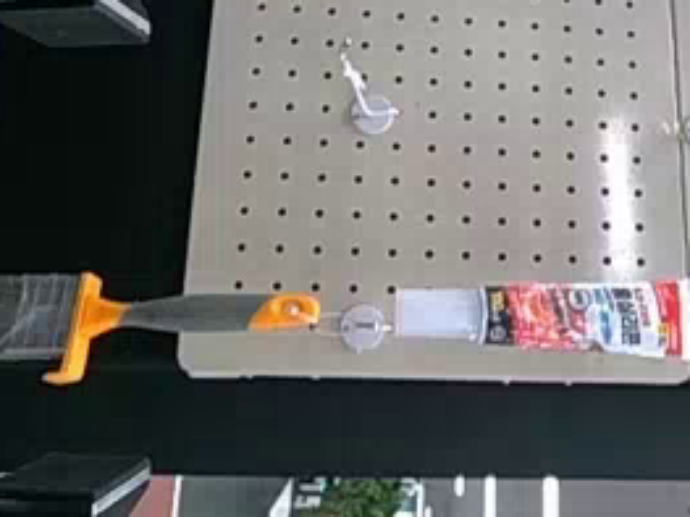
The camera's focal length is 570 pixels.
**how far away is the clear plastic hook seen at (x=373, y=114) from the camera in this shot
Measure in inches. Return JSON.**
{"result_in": 18.0}

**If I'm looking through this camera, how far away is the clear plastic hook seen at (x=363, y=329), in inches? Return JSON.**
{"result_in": 16.7}

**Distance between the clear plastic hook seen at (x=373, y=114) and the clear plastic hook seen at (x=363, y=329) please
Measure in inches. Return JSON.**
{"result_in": 6.7}

